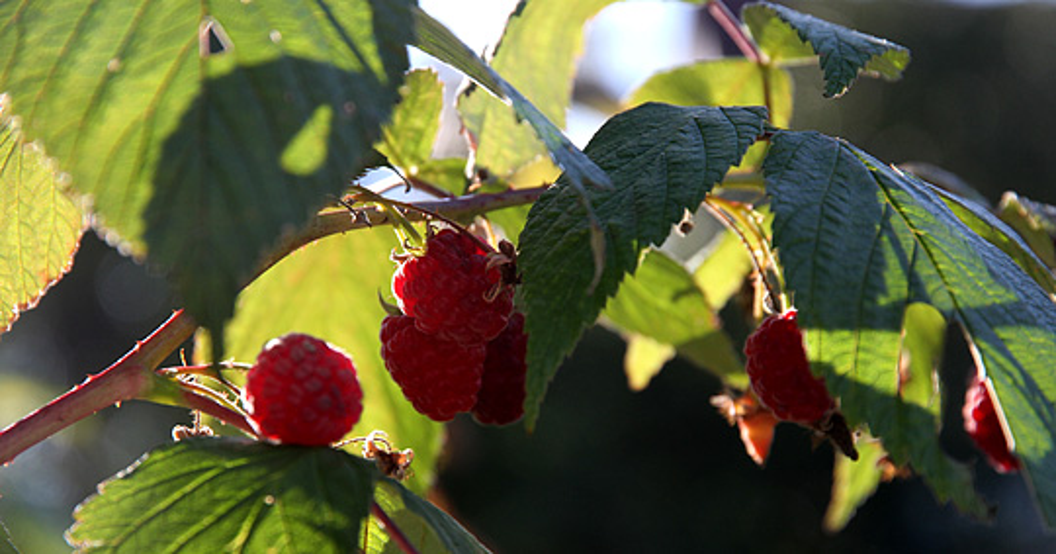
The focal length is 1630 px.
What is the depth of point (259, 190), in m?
0.186
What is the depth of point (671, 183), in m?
0.233
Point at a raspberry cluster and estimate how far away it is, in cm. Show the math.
Pixel: (456, 333)
Endpoints: (437, 233), (480, 421)
Size in the image = √((480 - 437)² + (421 - 233)²) = 193 px
Real size ≈ 3.1 cm
Depth = focal length · real size / size in the image = 1630 · 3.1 / 193 = 26.2 cm
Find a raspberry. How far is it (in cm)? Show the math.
Pixel: (302, 392)
Endpoints: (247, 374), (362, 410)
Size in the image = √((362 - 247)² + (410 - 374)²) = 121 px
Real size ≈ 1.7 cm
Depth = focal length · real size / size in the image = 1630 · 1.7 / 121 = 22.9 cm
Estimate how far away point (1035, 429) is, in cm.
22.2
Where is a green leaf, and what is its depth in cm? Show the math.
Pixel: (624, 218)
Endpoints: (527, 421), (710, 108)
Size in the image = √((710 - 527)² + (421 - 108)²) = 363 px
Real size ≈ 5.1 cm
Depth = focal length · real size / size in the image = 1630 · 5.1 / 363 = 22.9 cm
